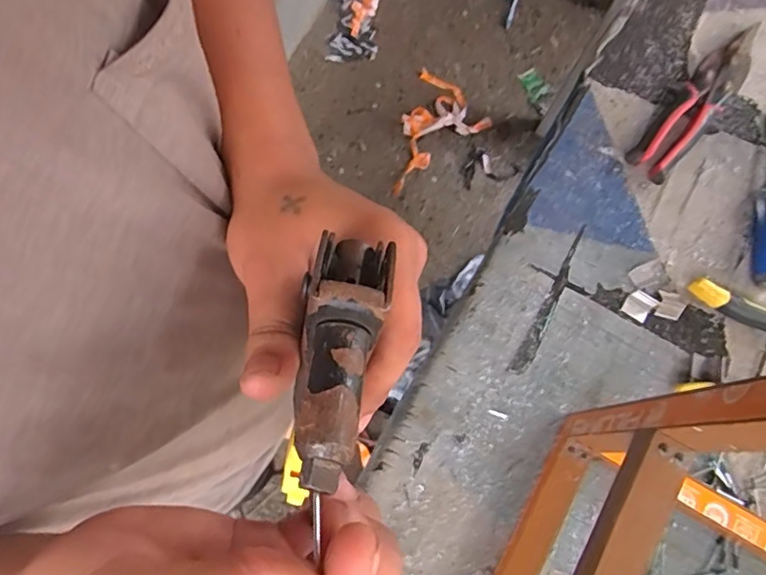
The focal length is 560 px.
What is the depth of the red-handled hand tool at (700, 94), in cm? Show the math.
Opposite edges: (758, 23), (640, 165)
True size across the line of sight: about 19.4 cm
Size in pixels = sqrt((758 - 640)^2 + (165 - 23)^2) = 185 px
Distance from the camera = focal length * true size / size in pixels = 560 * 19.4 / 185 = 58.7 cm
